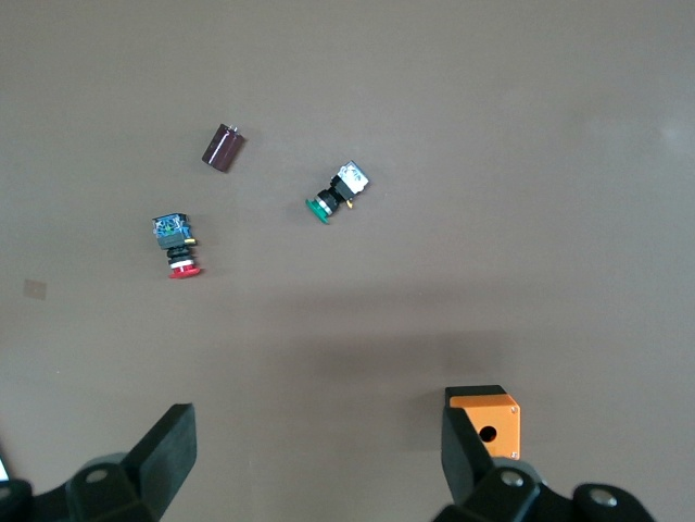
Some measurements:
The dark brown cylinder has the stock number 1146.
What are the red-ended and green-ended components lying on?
A plain greyish-beige surface
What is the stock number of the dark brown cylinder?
Its stock number is 1146.
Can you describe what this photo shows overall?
A plain greyish-beige surface is seen from above, with three small objects lying on it: a dark brown cylinder and two small push-button-like components, one with a red end and one with a green end. Black gripper fingers reach in from the bottom edge, and the right one has an orange block at its tip.
Say the depth of the dark cylinder at (224, 148). Measure in metres.
About 0.510 m.
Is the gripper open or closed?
The gripper is open.
